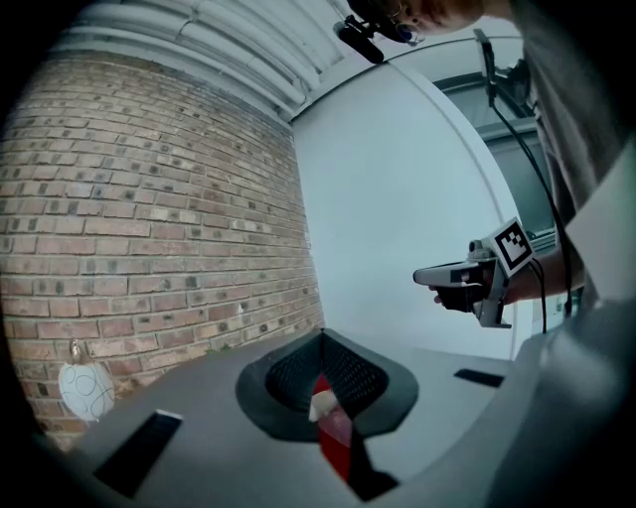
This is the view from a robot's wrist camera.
Need depth of the point at (302, 290) from the camera.
=> 85.7 cm
The point at (282, 126) or the point at (362, 331): which one is farther away from the camera?
=> The point at (282, 126)
Tell me the distance from the viewpoint to the point at (388, 352).
=> 70.0 cm
Find the real distance, not the image one, between the point at (302, 290) and the point at (425, 200).
=> 81.4 cm
How much distance lies between the point at (362, 331) and the point at (197, 334), point to point?
=> 80.3 cm
depth of the point at (259, 253)
=> 68.6 cm
